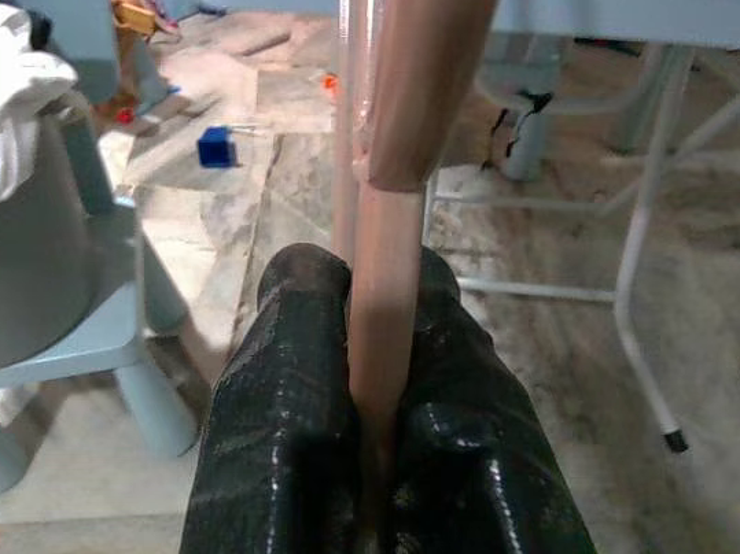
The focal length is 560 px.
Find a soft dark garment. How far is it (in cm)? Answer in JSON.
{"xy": [283, 401], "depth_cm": 5.7}
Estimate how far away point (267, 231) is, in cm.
116.7
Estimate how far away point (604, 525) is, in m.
0.791
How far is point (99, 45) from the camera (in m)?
0.665
